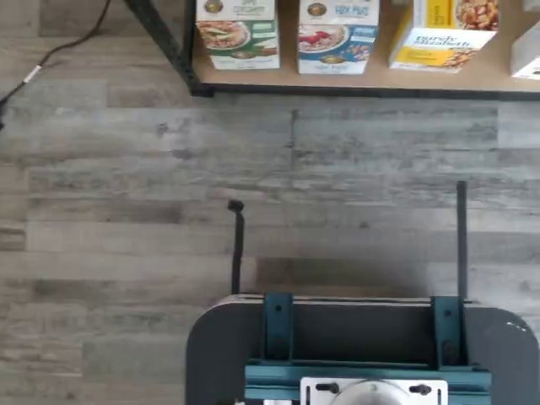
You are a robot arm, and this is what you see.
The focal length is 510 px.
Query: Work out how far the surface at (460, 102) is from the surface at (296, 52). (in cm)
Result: 35.3
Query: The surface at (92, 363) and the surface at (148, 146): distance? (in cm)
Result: 47.1
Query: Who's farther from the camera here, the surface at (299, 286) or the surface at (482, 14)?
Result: surface at (299, 286)
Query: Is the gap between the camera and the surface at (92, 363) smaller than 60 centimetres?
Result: no
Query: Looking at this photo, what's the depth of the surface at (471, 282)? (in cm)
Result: 103.6
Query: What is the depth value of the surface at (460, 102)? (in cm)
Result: 105.0
